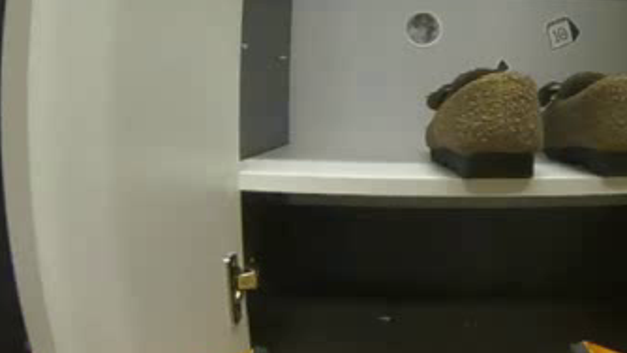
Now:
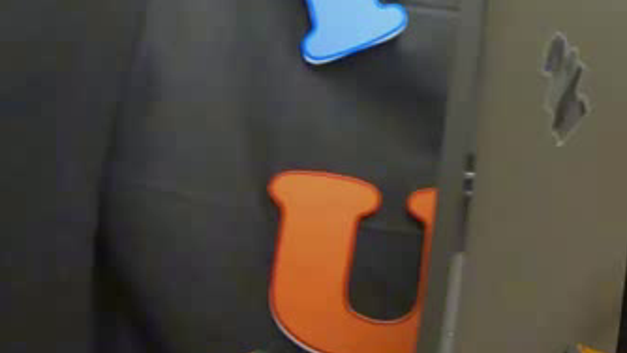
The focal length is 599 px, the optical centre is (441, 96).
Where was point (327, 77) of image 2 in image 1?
out of view
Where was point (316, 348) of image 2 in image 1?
hidden
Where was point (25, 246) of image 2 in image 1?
out of view
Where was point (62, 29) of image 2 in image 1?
out of view
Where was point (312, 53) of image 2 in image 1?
out of view
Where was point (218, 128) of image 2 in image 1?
out of view
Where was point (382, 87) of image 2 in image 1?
out of view
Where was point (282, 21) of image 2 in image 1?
out of view
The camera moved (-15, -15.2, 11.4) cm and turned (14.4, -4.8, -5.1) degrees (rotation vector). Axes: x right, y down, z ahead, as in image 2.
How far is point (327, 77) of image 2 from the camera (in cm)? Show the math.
Match in image 1: out of view, so can't triangulate
Depth by eye ≈ 101.0 cm
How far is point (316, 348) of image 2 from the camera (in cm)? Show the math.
Match in image 1: hidden, so can't triangulate
Depth by eye ≈ 84.9 cm
